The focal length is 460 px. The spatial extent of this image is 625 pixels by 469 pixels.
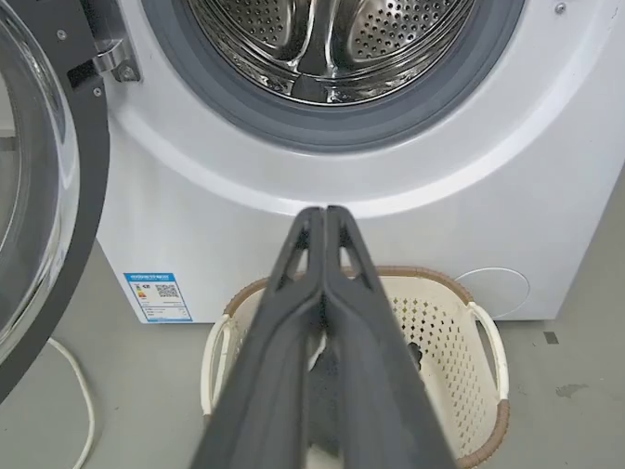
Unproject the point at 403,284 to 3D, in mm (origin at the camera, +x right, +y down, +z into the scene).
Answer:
(113, 63, 572)

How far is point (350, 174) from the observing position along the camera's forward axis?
500 mm

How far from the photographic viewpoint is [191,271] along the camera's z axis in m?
0.601

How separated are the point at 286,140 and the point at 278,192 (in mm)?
69

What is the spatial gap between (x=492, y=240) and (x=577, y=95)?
0.635 ft

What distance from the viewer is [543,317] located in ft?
2.084

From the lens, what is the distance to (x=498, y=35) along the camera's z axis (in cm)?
38.5

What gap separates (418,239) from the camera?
537 millimetres

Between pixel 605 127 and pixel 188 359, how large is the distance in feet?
1.981

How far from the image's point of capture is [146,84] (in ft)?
1.458

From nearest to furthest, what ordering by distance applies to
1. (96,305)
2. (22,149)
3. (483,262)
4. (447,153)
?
(22,149), (447,153), (483,262), (96,305)

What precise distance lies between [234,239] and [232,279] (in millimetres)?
73

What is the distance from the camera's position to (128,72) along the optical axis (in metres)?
0.434

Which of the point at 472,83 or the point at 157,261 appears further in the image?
the point at 157,261

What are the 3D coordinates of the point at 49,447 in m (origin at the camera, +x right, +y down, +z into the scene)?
(-0.335, 0.271, 0.608)

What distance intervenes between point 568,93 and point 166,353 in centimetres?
61.8

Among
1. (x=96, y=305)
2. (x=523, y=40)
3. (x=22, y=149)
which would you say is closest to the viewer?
(x=22, y=149)

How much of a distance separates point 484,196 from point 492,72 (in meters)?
0.135

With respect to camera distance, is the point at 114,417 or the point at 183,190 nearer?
the point at 183,190

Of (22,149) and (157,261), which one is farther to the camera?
(157,261)

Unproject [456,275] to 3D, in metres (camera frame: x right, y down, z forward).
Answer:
(0.183, 0.053, 0.579)

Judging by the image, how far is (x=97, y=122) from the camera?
0.401 m

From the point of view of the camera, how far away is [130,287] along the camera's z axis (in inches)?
24.96
